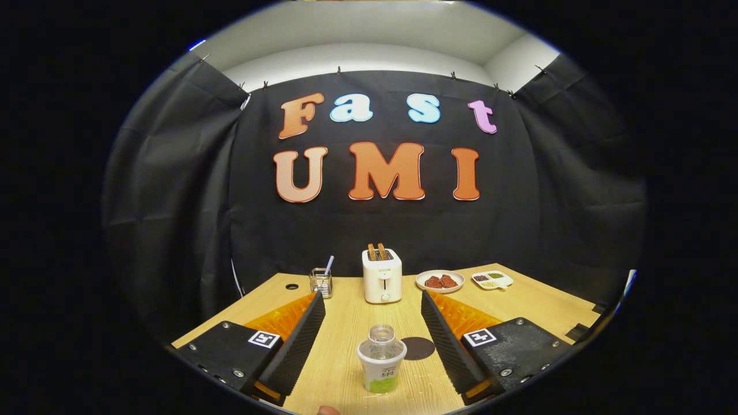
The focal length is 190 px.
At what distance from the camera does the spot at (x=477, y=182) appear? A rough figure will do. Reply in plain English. The camera's distance to the spot at (x=477, y=182) comes out to 33 in.
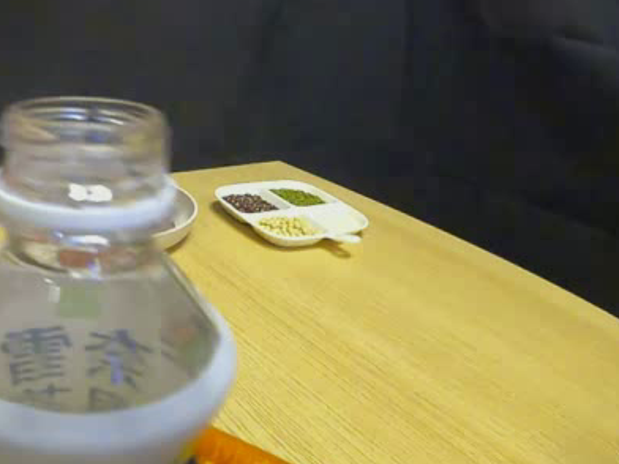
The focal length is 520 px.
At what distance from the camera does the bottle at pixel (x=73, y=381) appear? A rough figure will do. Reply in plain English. The camera's distance to the bottle at pixel (x=73, y=381) comes out to 3 in.
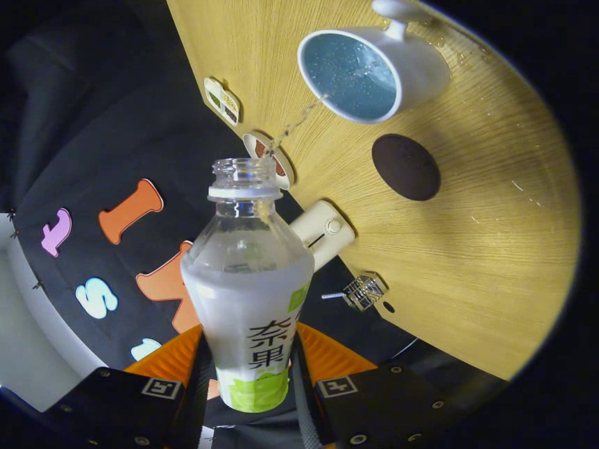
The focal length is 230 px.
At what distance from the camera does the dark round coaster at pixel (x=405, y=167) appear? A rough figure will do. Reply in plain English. The camera's distance to the dark round coaster at pixel (x=405, y=167) comes out to 10 in.
